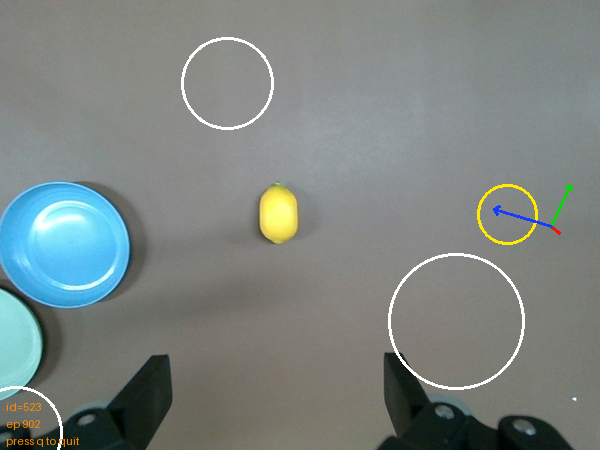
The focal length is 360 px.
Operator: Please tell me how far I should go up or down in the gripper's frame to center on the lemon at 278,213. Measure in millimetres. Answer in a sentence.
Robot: On the wrist cam picture, the lemon at 278,213 is away from where the fingers aim, vertically, by 36 mm up.
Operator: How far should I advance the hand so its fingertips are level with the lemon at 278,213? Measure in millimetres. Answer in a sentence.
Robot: Along the tool axis, the lemon at 278,213 sits beyond the tool tip by 376 mm.
